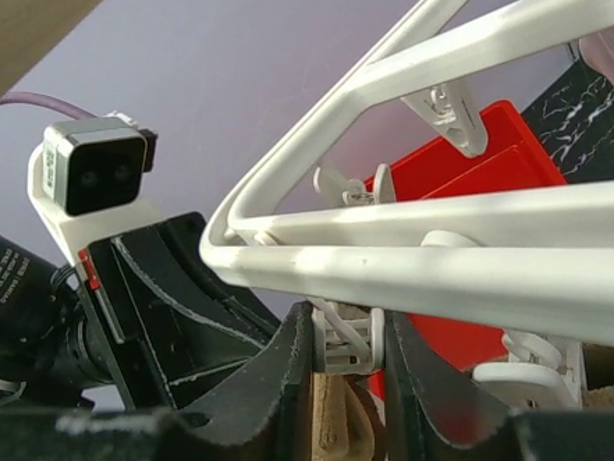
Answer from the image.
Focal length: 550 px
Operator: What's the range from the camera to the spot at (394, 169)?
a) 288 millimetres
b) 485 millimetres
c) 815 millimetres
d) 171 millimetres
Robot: c) 815 millimetres
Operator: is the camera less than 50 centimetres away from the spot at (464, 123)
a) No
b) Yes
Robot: b) Yes
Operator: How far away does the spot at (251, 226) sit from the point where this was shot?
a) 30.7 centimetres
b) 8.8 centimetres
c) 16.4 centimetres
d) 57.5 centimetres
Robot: c) 16.4 centimetres
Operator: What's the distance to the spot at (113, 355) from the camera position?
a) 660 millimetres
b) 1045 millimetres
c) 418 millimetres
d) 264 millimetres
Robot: d) 264 millimetres
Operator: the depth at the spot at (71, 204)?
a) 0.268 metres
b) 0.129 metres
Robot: a) 0.268 metres
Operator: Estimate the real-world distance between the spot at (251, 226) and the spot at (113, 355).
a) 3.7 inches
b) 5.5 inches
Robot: b) 5.5 inches
